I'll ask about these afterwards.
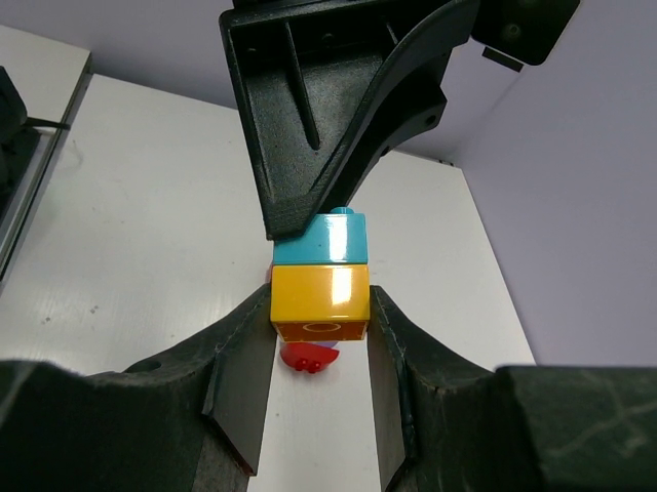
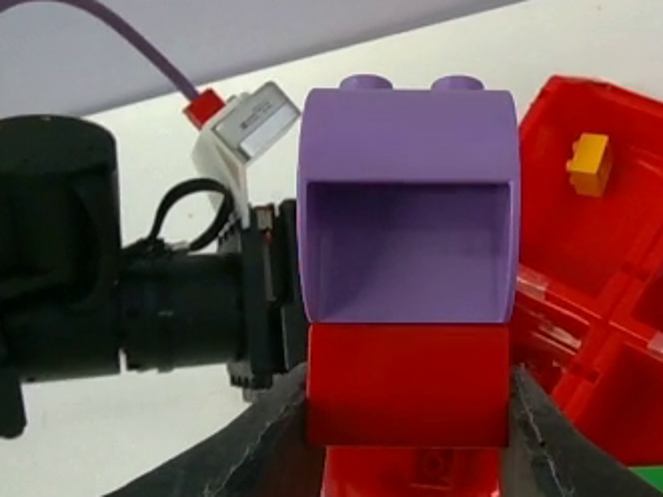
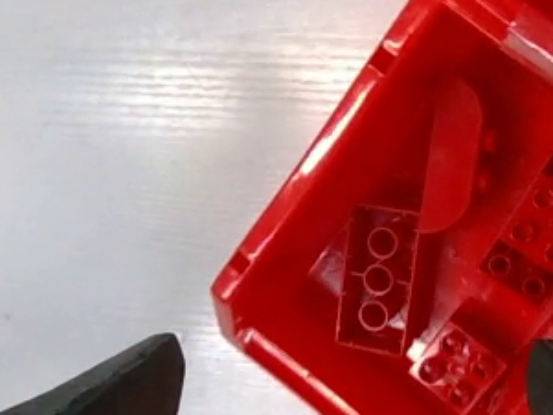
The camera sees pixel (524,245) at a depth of 28.1 cm.
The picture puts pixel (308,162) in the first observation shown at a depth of 13.7 cm.
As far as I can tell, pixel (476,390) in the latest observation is 30.1 cm from the camera.
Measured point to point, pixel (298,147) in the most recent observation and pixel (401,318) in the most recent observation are 9.0 cm apart.
